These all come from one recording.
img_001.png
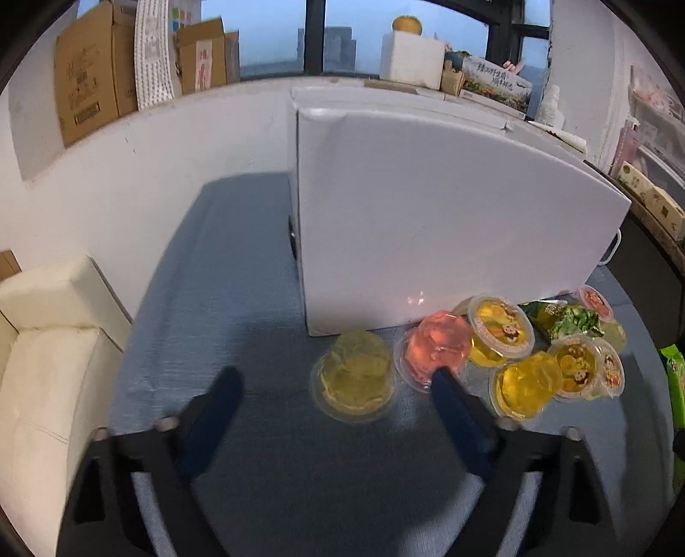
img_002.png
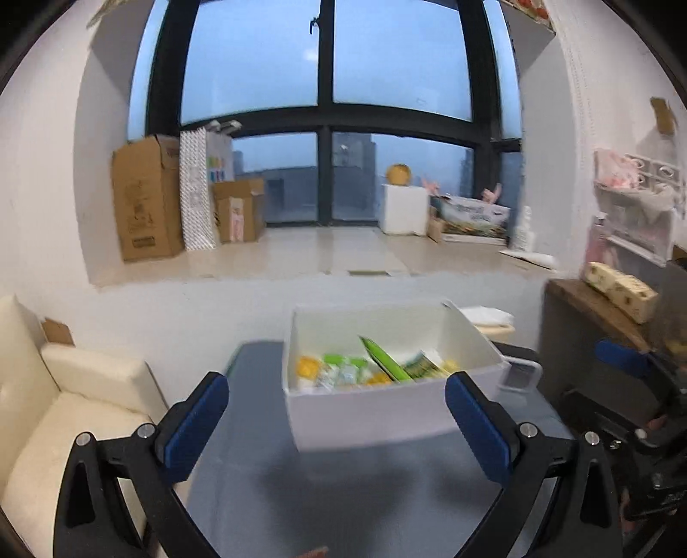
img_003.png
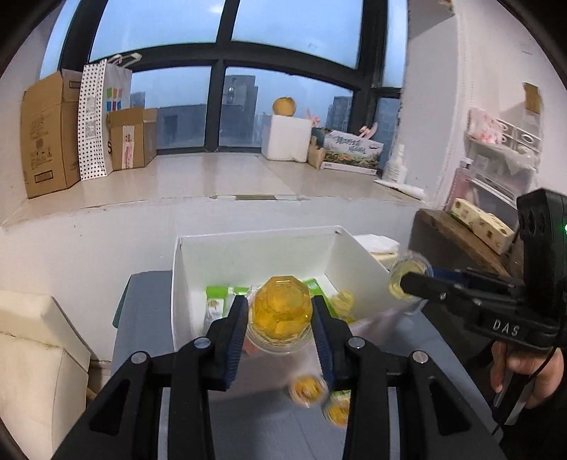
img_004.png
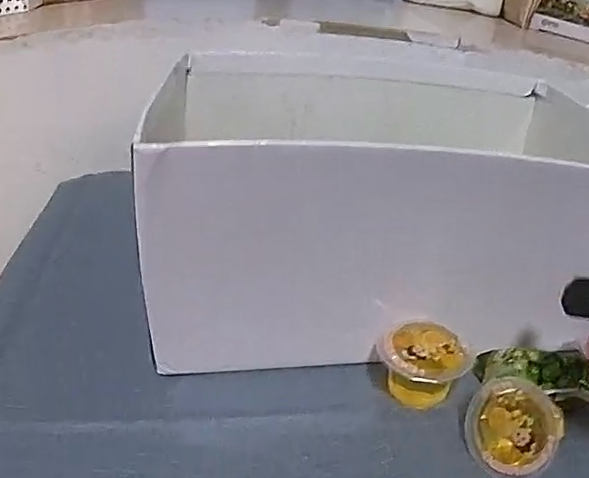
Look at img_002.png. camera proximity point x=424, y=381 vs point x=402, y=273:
point x=424, y=381
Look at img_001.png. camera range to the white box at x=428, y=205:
96 mm
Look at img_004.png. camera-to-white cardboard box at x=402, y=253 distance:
251 mm
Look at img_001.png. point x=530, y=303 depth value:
174 mm
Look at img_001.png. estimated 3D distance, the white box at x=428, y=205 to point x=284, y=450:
126 mm
